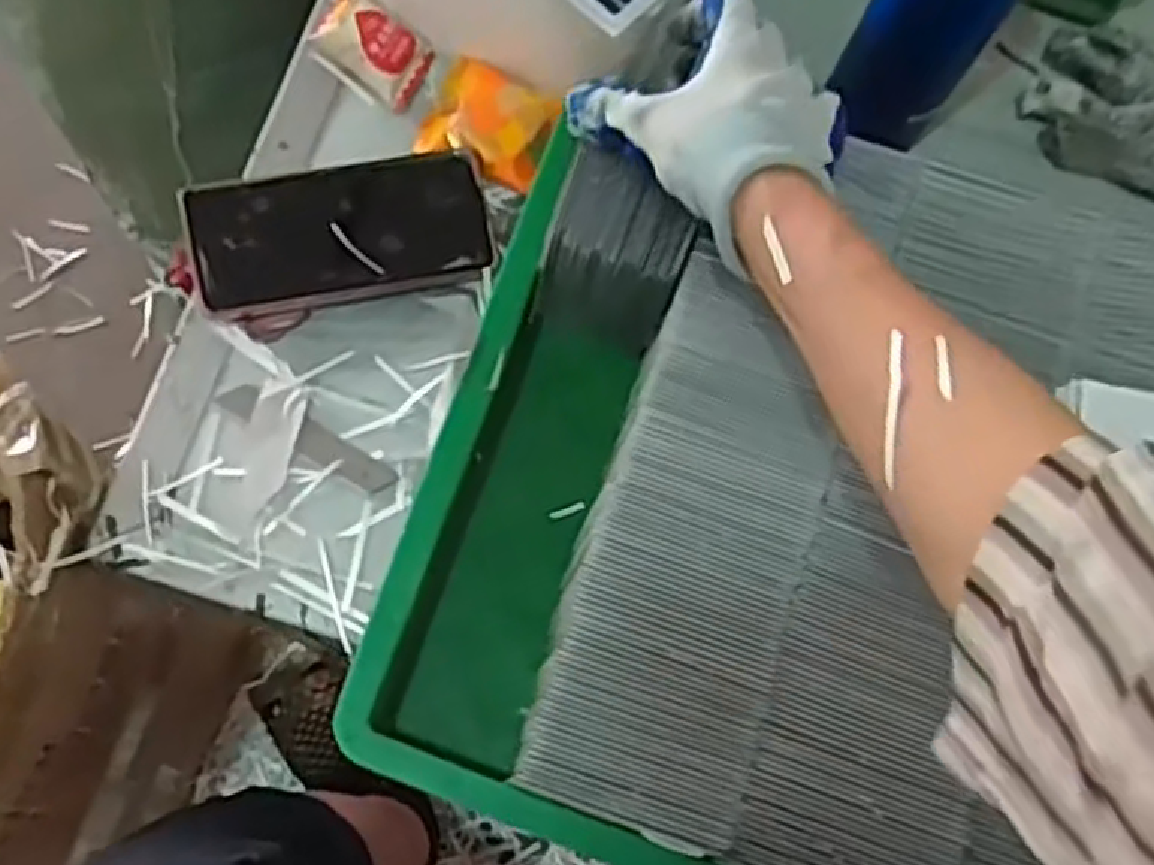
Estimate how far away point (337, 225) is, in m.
0.59
